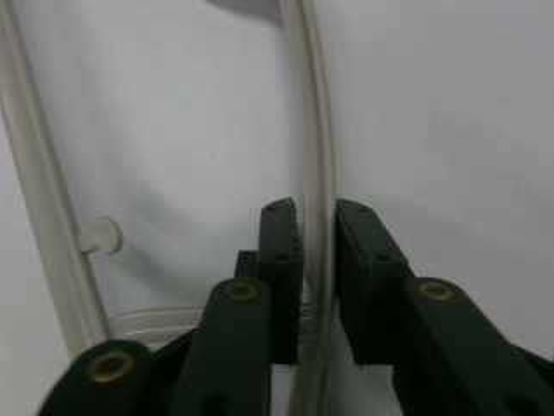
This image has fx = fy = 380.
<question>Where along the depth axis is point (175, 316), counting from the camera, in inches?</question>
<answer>3.5</answer>
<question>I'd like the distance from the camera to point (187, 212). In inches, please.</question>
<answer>4.5</answer>
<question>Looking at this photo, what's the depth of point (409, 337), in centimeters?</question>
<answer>6.8</answer>
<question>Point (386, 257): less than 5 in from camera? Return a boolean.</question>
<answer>true</answer>
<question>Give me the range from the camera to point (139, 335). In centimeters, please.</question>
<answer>8.9</answer>
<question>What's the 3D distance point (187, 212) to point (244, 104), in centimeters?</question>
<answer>3.8</answer>
